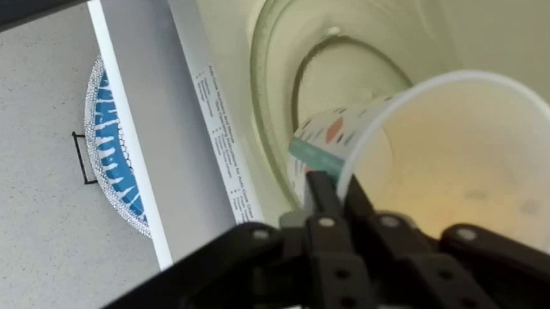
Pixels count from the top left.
Depth estimate for the cup seen at (474, 162), please.
Options: 0.206 m | 0.347 m
0.206 m
Estimate how far from the lens pixel (310, 204) is.
Options: 0.151 m | 0.097 m | 0.367 m | 0.235 m
0.151 m
Work out how far pixel (232, 160) is from the camera's viewpoint.
Options: 0.194 m | 0.312 m | 0.503 m
0.312 m
Compare the depth of pixel (319, 235) and pixel (314, 175); which is closer to the camera?
Options: pixel (319, 235) | pixel (314, 175)
pixel (319, 235)
Is pixel (336, 245) less than 0.27 m away from where the picture was taken?
Options: Yes | No
Yes
